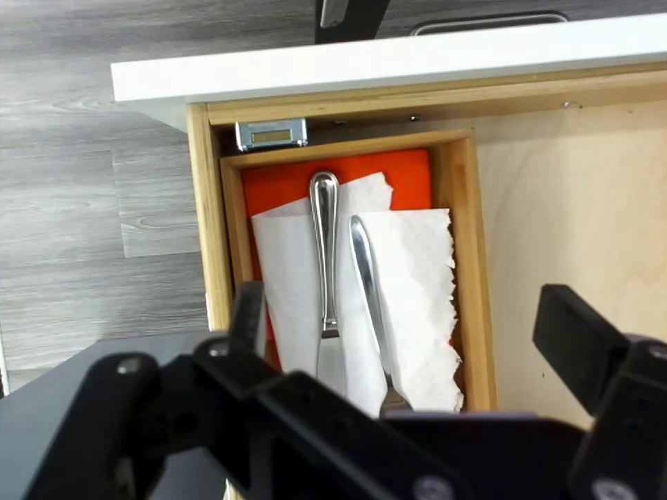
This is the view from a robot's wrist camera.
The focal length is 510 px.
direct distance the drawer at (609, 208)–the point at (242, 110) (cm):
27.4
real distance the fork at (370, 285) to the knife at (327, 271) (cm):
3.2
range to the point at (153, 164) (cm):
105.4
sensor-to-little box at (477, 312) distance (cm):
33.7
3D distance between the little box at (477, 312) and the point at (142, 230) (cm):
89.2
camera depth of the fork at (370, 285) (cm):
35.5
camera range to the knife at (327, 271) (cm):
35.3
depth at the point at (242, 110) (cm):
28.2
